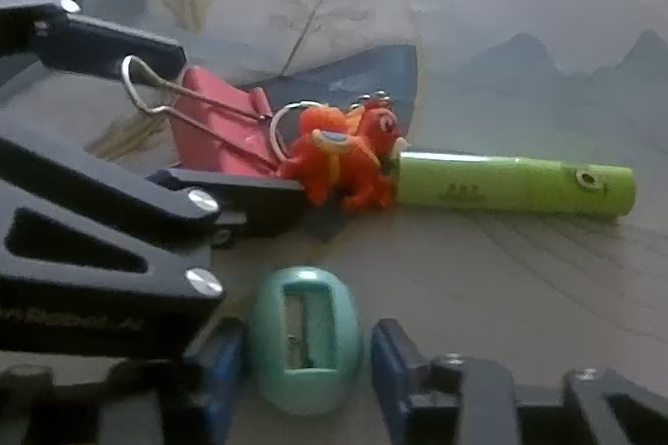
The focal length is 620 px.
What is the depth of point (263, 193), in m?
0.164
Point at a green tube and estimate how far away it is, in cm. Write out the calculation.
Position in the image: (464, 181)
Edges: (513, 210), (517, 157)
Apparent size = √((517 − 513)² + (210 − 157)²) = 53 px
Physical size ≈ 1.7 cm
Distance from the camera = focal length × physical size ÷ apparent size = 620 × 1.7 ÷ 53 = 19.9 cm
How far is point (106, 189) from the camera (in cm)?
11.5
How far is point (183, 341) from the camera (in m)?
0.112
